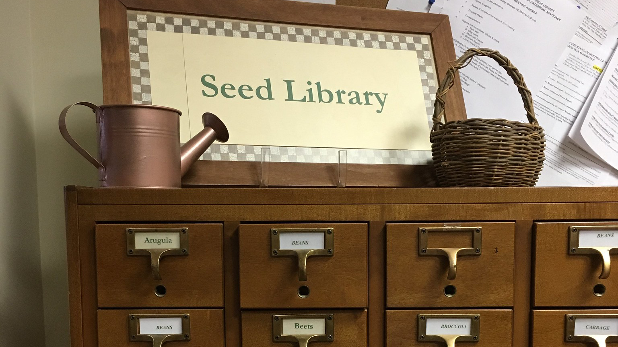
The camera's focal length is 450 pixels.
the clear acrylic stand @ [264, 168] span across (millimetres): 12
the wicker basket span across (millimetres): 144
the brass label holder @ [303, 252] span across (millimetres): 75
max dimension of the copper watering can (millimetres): 197
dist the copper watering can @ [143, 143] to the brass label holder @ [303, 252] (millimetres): 235
